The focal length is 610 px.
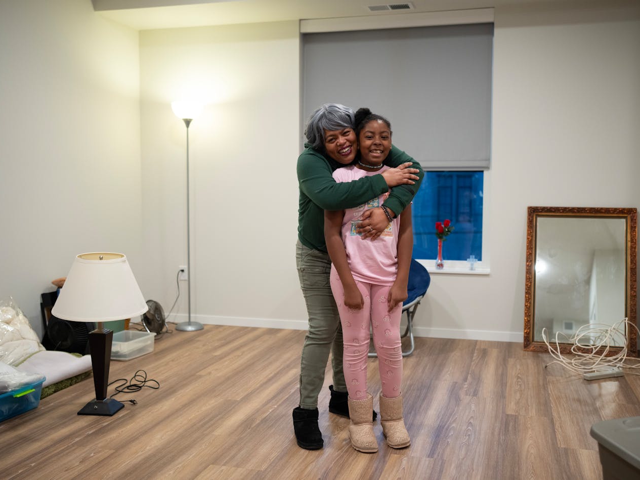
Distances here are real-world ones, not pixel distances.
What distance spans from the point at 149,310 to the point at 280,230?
45.7 inches

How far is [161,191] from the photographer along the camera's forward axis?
5114 mm

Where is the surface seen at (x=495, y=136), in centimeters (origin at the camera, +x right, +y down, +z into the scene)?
(126, -74, 438)

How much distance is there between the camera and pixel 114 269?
2.83 meters

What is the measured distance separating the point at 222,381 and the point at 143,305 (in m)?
0.81

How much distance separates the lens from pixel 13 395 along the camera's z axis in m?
2.81

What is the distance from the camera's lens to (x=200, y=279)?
508cm

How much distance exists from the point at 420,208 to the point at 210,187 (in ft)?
5.58

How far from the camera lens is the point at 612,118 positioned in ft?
13.7

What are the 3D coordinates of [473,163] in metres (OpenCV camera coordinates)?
(1.14, -0.57, 4.52)

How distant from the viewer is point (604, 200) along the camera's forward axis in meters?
4.21

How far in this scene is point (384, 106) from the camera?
467 cm

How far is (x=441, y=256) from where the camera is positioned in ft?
15.3

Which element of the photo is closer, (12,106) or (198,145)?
(12,106)

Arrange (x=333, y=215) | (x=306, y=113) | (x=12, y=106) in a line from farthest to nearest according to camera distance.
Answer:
(x=306, y=113), (x=12, y=106), (x=333, y=215)

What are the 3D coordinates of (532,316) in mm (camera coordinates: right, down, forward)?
(1479, 532, 4229)

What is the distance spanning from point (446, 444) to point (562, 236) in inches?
88.7

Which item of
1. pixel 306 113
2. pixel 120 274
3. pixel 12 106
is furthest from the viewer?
pixel 306 113

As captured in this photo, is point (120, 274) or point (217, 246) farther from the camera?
point (217, 246)

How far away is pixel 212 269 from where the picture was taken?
5050 millimetres

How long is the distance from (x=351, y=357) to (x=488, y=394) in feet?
3.76

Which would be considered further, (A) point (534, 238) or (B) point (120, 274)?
(A) point (534, 238)

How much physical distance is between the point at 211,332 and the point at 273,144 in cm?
154
